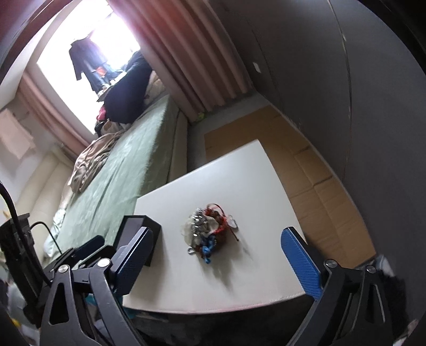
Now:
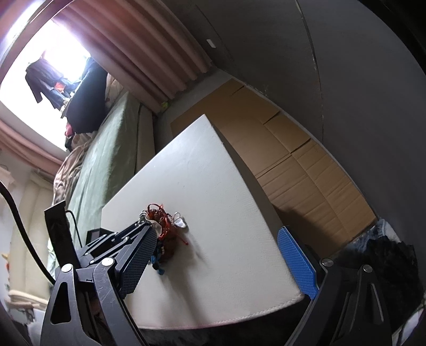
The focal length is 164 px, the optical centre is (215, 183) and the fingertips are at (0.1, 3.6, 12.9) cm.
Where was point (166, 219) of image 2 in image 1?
[224, 218]
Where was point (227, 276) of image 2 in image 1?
[268, 267]
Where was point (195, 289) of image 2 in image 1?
[237, 277]
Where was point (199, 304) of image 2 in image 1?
[239, 289]
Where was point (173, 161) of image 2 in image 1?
[228, 172]
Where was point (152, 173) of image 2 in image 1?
[205, 177]
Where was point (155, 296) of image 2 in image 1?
[193, 283]
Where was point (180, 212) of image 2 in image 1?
[233, 215]
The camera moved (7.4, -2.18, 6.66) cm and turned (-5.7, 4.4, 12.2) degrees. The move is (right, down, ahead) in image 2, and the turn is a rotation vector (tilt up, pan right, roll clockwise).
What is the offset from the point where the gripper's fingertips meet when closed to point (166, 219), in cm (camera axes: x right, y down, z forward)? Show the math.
In image 1: (224, 218)
Lens distortion: small
Without the rotation = (224, 218) rotated by (5.7, -4.4, -12.2) degrees = (217, 200)
Shift in x = 217 - 166 = 51 px
Pixels from centre = 217 - 215 = 2 px
Depth = (focal length * move right - pixels from centre * move ahead) / shift = (164 * 7.4 - 2 * 6.66) / 51 = (1213.6 - 13.32) / 51 = 1200.28 / 51 = 23.5 cm
Right of the camera ≈ -7.4 cm
Down from the camera ≈ 5.5 cm
From the fingertips = (right, down, depth) - fingertips = (-7.4, 5.5, 23.5) - (0.1, 3.6, 12.9) = (-7.5, 1.9, 10.6) cm
Between the fingers? no
